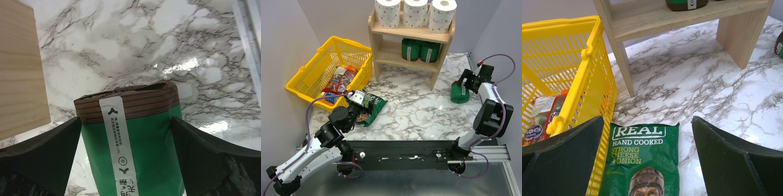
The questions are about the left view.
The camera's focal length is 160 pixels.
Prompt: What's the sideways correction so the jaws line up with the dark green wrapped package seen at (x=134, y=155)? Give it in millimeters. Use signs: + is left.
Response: -8

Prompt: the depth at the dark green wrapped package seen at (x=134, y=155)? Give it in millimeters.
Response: 130

